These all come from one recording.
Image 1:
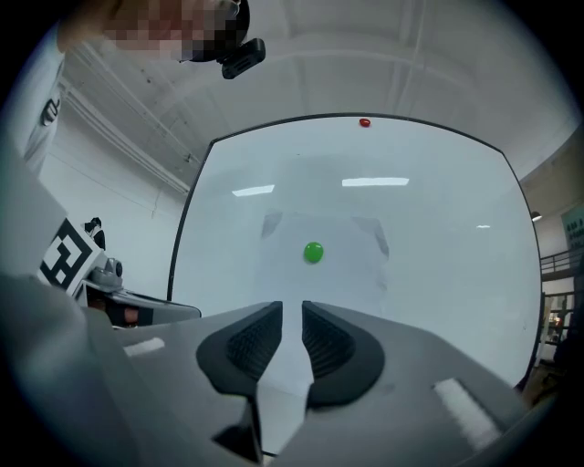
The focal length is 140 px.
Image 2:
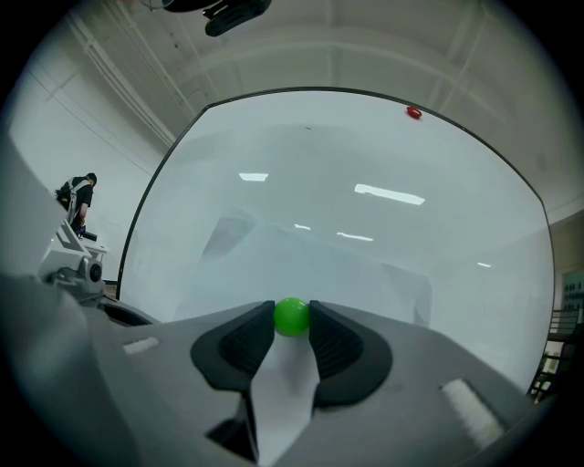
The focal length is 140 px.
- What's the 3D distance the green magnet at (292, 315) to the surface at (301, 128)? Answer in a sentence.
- The real-world distance between the green magnet at (292, 315) and the surface at (301, 128) is approximately 223 millimeters.
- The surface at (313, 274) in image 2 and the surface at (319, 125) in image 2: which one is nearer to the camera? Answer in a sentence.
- Weighing the surface at (313, 274) in image 2 against the surface at (319, 125) in image 2 for camera distance, the nearer is the surface at (313, 274) in image 2.
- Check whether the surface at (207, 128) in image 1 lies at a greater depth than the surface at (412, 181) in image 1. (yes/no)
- Yes.
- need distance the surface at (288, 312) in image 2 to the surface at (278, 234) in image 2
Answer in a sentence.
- The distance from the surface at (288, 312) in image 2 to the surface at (278, 234) in image 2 is 68 millimeters.
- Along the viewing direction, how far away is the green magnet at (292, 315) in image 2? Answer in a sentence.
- The green magnet at (292, 315) in image 2 sits 104 millimeters from the camera.
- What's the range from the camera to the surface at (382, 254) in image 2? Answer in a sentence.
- From where the picture was taken, the surface at (382, 254) in image 2 is about 105 millimeters away.
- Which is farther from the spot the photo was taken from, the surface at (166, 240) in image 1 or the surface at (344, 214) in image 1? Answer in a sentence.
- Checking the surface at (166, 240) in image 1 against the surface at (344, 214) in image 1, the farther from the camera turns out to be the surface at (166, 240) in image 1.
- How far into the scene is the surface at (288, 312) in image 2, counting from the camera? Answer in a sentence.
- From the lens, the surface at (288, 312) in image 2 is about 104 millimeters away.
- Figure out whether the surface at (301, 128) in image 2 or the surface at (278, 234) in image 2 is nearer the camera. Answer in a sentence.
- Measured from the camera, the closer of the surface at (278, 234) in image 2 and the surface at (301, 128) in image 2 is the surface at (278, 234) in image 2.
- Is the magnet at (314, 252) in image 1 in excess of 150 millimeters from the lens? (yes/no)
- Yes.
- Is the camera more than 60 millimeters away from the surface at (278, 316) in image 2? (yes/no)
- Yes.
